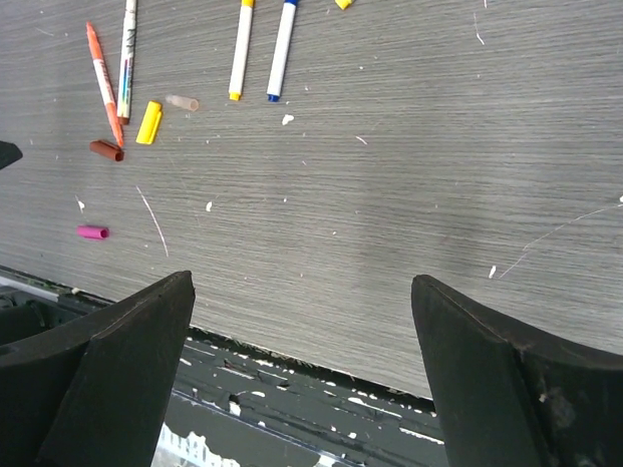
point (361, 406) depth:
29.7 centimetres
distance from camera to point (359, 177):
28.5 centimetres
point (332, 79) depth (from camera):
28.8 centimetres
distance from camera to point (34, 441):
6.5 centimetres
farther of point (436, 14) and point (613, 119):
point (436, 14)
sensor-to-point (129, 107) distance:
38.6 centimetres
